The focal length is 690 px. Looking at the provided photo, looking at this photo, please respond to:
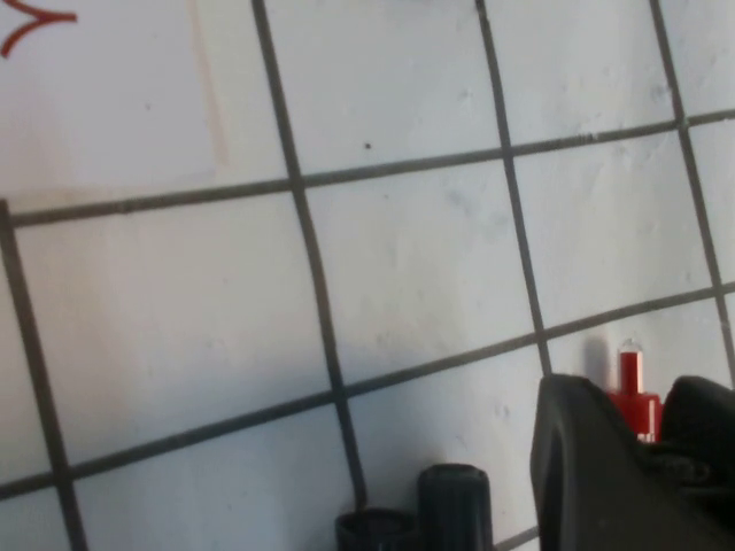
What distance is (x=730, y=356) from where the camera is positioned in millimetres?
170

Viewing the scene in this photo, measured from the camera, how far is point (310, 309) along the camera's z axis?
0.126m

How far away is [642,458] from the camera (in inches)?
3.29

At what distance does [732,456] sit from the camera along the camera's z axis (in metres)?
0.094

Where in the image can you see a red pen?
(628,385)

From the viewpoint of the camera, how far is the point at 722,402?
0.103 meters
